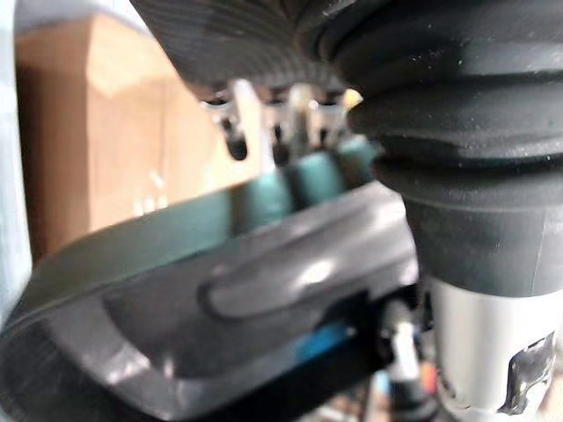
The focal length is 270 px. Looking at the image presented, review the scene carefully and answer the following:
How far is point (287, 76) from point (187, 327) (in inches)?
5.03

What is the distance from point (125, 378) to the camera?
130 millimetres

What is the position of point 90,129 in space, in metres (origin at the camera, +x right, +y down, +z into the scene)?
(-0.180, -0.082, 0.241)

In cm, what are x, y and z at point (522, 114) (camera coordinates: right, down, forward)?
(3.6, -1.7, 4.2)

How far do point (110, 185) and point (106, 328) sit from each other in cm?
19.4

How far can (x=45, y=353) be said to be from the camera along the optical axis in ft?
0.271

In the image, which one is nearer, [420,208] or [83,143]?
[420,208]

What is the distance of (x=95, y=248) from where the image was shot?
0.081 meters

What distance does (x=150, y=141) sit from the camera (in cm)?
30.6

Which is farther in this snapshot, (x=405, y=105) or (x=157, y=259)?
(x=157, y=259)

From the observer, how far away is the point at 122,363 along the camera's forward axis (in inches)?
5.06

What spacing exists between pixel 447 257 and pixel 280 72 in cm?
8.1

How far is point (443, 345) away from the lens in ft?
0.238

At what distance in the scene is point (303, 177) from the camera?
0.335 feet

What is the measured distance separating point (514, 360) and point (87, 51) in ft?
1.094

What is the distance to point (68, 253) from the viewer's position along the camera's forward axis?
0.077 meters

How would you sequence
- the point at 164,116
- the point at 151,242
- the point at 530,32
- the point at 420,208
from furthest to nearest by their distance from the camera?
the point at 164,116 → the point at 151,242 → the point at 420,208 → the point at 530,32

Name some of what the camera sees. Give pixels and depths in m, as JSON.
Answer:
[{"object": "housing", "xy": [221, 300], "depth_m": 0.141}]
